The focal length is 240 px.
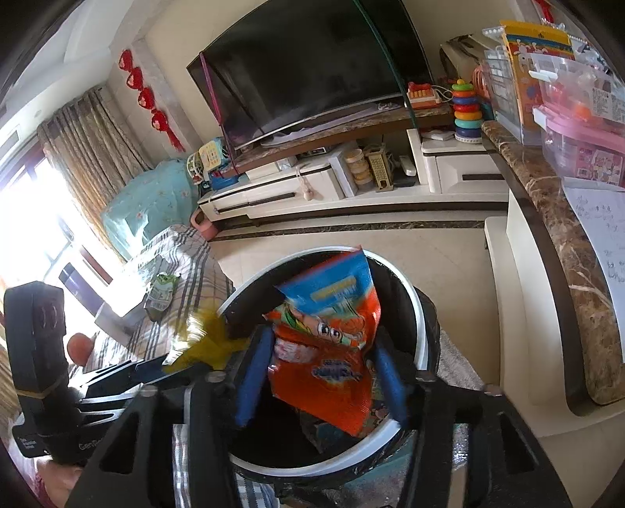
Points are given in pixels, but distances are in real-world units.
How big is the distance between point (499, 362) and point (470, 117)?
743mm

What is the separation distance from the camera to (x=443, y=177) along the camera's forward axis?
30.03 inches

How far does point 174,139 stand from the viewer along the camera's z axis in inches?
57.93

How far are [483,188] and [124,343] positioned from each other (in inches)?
43.93

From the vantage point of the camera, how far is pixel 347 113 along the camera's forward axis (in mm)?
911

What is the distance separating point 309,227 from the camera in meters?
1.203

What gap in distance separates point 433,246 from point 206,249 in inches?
28.83

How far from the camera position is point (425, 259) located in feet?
2.536

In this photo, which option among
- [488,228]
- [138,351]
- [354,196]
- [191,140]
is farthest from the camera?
[191,140]

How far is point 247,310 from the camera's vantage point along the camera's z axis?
23.4 cm

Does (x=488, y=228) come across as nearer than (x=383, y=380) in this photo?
No

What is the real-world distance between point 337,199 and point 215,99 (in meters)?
0.862

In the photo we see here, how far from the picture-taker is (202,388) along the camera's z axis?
0.070m

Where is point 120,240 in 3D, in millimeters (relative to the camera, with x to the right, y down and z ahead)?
(-1700, -235, 1561)

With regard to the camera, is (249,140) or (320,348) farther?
(249,140)

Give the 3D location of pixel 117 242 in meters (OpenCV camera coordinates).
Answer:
(-1.793, -0.233, 1.602)

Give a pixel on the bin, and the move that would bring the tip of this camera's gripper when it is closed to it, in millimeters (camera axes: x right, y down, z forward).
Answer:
(418,313), offset (59, -10, 2)

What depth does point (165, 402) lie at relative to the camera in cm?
6.7
